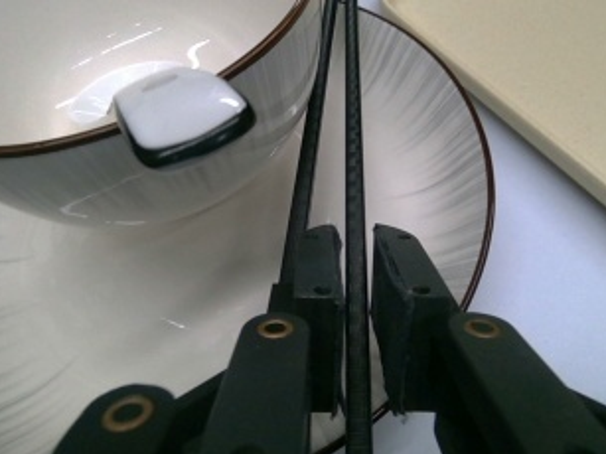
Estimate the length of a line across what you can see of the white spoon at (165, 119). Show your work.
Actual size ~ 1.6 cm
Edge pixels: (126, 137), (233, 90)
Apparent size = sqrt((233 - 126)**2 + (137 - 90)**2) = 117 px
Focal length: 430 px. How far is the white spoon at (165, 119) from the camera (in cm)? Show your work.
Distance from the camera = focal length * actual size / apparent size = 430 * 1.6 / 117 = 5.9 cm
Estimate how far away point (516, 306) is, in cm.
12.9
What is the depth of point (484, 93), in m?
0.164
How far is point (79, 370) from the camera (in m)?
0.127
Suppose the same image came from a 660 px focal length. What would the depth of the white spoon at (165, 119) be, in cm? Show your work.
Distance from the camera = focal length * actual size / apparent size = 660 * 1.6 / 117 = 9.0 cm
